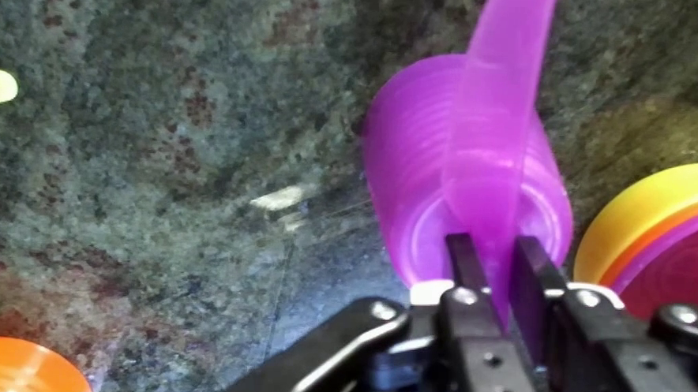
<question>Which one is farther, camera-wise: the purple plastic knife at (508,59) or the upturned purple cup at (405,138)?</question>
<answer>The upturned purple cup, it's more distant.</answer>
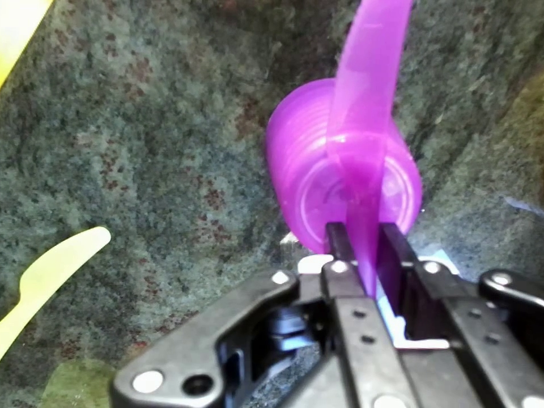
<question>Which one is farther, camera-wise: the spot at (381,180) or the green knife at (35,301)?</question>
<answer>The green knife at (35,301), it's more distant.</answer>
